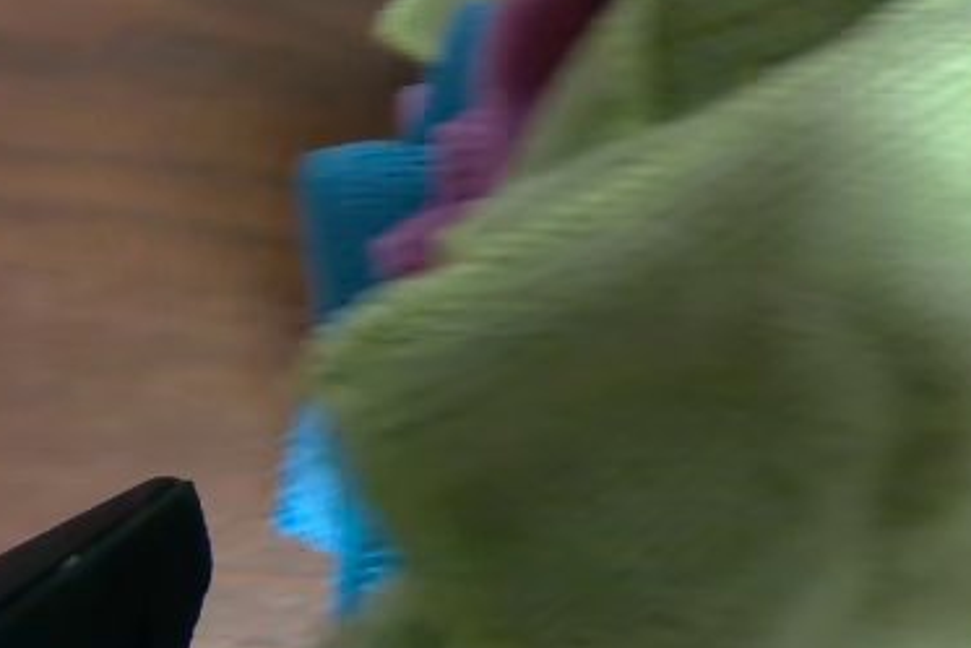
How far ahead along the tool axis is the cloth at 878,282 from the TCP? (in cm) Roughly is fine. Still 2 centimeters.
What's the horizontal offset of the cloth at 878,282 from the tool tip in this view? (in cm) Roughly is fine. It comes to 4 centimeters right.
